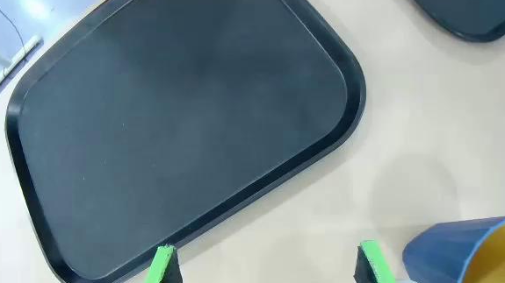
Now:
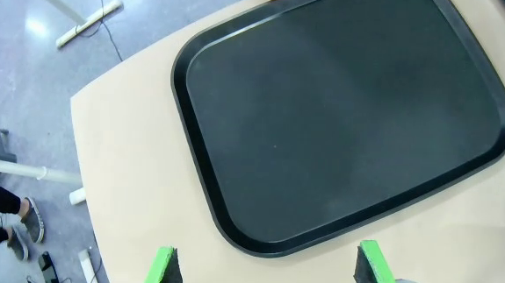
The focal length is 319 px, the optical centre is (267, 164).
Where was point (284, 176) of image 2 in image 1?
[96, 209]
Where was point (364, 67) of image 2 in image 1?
[162, 69]
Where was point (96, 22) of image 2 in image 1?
[20, 61]
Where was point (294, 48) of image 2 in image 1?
[96, 68]
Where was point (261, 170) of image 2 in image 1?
[77, 206]
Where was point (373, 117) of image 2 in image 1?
[174, 125]
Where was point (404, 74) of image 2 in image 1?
[208, 63]
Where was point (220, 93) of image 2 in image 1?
[41, 133]
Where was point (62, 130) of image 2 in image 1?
hidden
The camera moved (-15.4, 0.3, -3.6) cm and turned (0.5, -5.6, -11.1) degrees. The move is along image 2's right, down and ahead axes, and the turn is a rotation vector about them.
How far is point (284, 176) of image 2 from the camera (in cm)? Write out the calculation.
Same point in image 1: (96, 209)
Lens distortion: too large to triangulate
Estimated depth ≈ 31.6 cm
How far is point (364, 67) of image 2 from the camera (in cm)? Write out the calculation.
Same point in image 1: (162, 69)
Lens distortion: too large to triangulate
Estimated depth ≈ 31.8 cm
